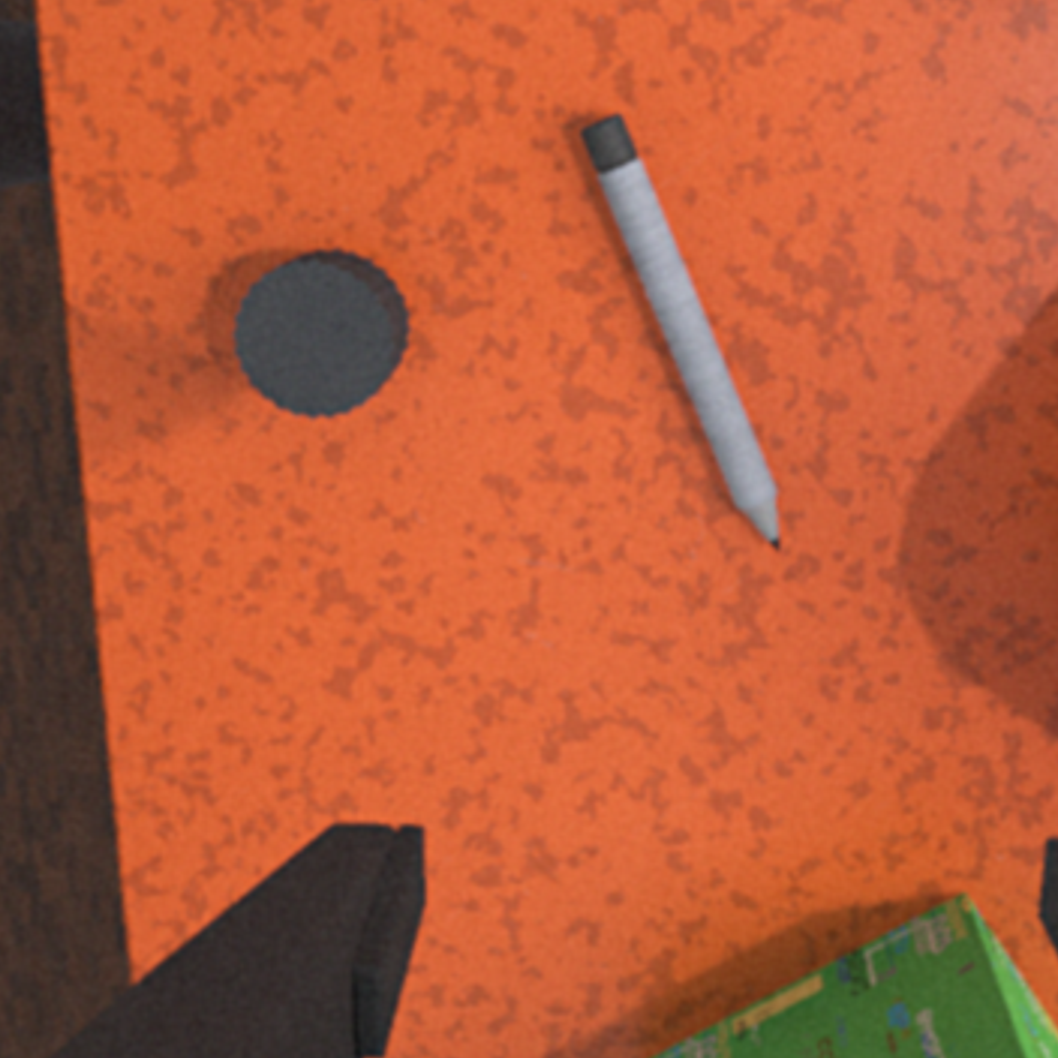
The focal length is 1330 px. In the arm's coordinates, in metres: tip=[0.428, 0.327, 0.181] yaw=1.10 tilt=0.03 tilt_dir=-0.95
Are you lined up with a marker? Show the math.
Marker: at (683, 320)
Spot straight below the gripper: (689, 373)
Error right in the picture ~ -0.002 m
Error up in the picture ~ 0.013 m
Picture right, in the arm's axes = (cos(yaw), sin(yaw)) = (cos(1.10), sin(1.10)) = (0.454, 0.891)
Picture up, in the arm's axes = (-sin(yaw), cos(yaw)) = (-0.891, 0.454)
Move = error right * picture right + error up * picture up = -0.002 * (0.454, 0.891) + 0.013 * (-0.891, 0.454) = (-0.012, 0.004) m
Target = tip + move = (0.428, 0.327) + (-0.012, 0.004) = (0.416, 0.331) m
Length of the move = sqrt((-0.012)**2 + 0.004**2) = 0.013 m
Lined up (within 0.02 m)? 0.013 < 0.02, so yes
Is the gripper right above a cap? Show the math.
Cap: at (323, 332)
Spot straight below the gripper: (689, 373)
Error right in the picture ~ -0.087 m
Error up in the picture ~ 0.011 m
Picture right, in the arm's axes = (cos(yaw), sin(yaw)) = (cos(1.10), sin(1.10)) = (0.454, 0.891)
Picture up, in the arm's axes = (-sin(yaw), cos(yaw)) = (-0.891, 0.454)
Move = error right * picture right + error up * picture up = -0.087 * (0.454, 0.891) + 0.011 * (-0.891, 0.454) = (-0.049, -0.073) m
Target = tip + move = (0.428, 0.327) + (-0.049, -0.073) = (0.379, 0.254) m
Length of the move = sqrt((-0.049)**2 + (-0.073)**2) = 0.088 m
Lined up (within 0.02 m)? 0.088 >= 0.02, so no
